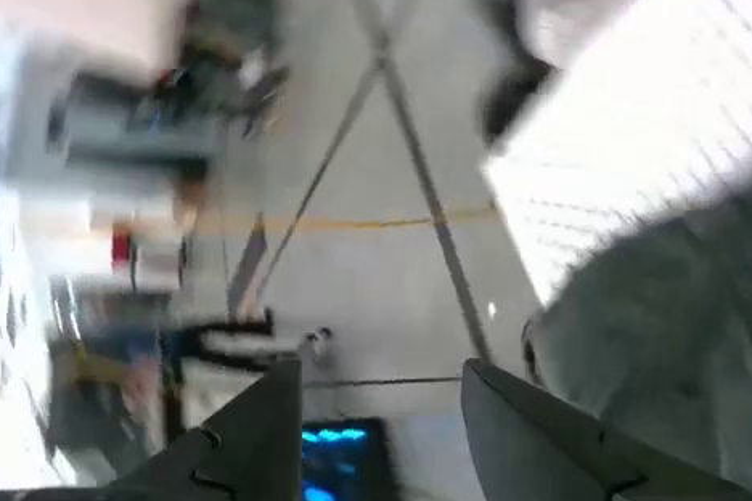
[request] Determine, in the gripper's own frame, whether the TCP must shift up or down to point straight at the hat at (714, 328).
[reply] Down
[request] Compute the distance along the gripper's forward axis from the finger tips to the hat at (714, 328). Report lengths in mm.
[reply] ~76 mm
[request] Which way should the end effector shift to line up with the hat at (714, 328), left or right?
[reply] Right
